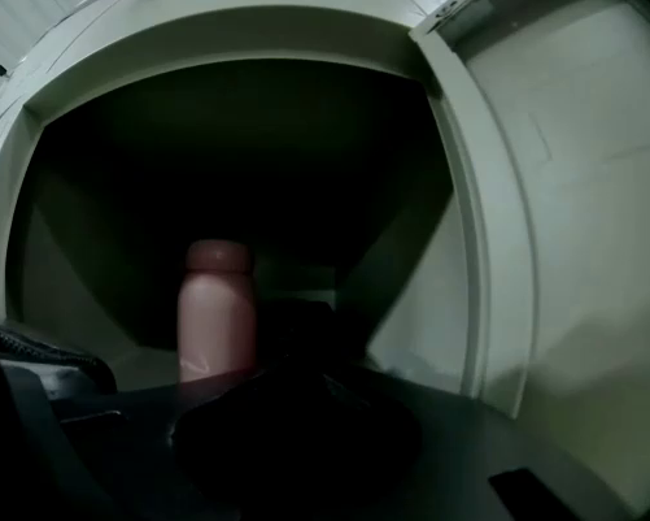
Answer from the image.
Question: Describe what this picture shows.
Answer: A pink bottle stands in a dim, pale-walled compartment with a rounded opening, with dark gripper parts in the foreground.

Question: Roughly how much farther back than point <396, 312> is point <273, 276>? Reply in plain English.
Answer: 253mm, approximately.

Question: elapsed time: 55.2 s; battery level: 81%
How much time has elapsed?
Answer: 55.2 s

Question: Depth-wise, which is further back, point <278, 264> or point <186, 338>? Reply in plain English.
Answer: Farther: point <278, 264>

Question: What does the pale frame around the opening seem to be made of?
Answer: It looks like painted wood or a similar smooth, hard board.

Question: Compute the depth of the pink bottle at pixel <217, 309> in camera coordinates. Reply in plain English.
Answer: Somewhere near 136mm.

